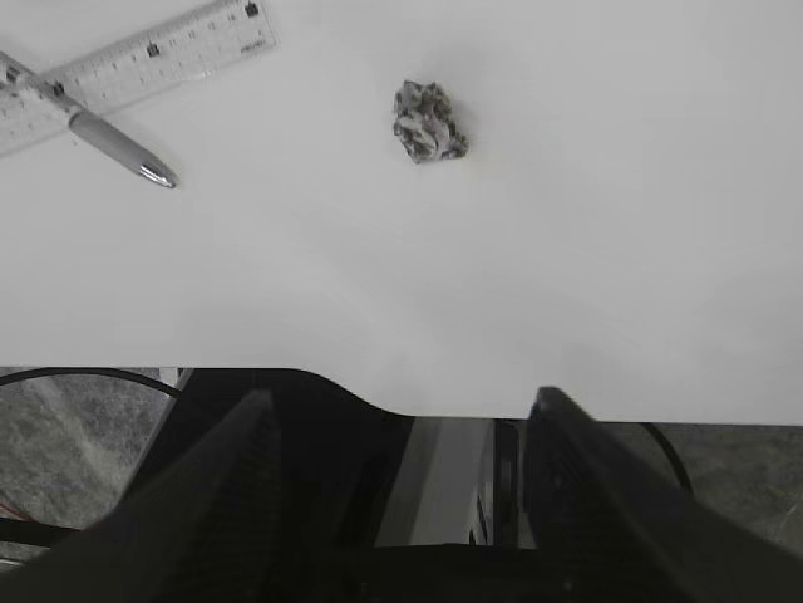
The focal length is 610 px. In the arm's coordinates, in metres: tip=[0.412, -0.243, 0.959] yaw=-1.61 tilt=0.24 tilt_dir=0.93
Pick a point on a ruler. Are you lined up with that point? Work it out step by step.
Ruler: at (205, 40)
Spot straight below the gripper: (465, 227)
Offset right in the picture: about -0.122 m
Offset up in the picture: about 0.081 m
Picture right, in the arm's axes = (cos(yaw), sin(yaw)) = (cos(-1.61), sin(-1.61)) = (-0.039, -0.999)
Picture up, in the arm's axes = (-sin(yaw), cos(yaw)) = (0.999, -0.039)
Move = offset right * picture right + offset up * picture up = -0.122 * (-0.039, -0.999) + 0.081 * (0.999, -0.039) = (0.086, 0.119) m
Target = tip + move = (0.412, -0.243) + (0.086, 0.119) = (0.498, -0.124) m
Length of the move = sqrt(0.086^2 + 0.119^2) = 0.147 m
Lined up (within 0.02 m)? 0.147 >= 0.02, so no
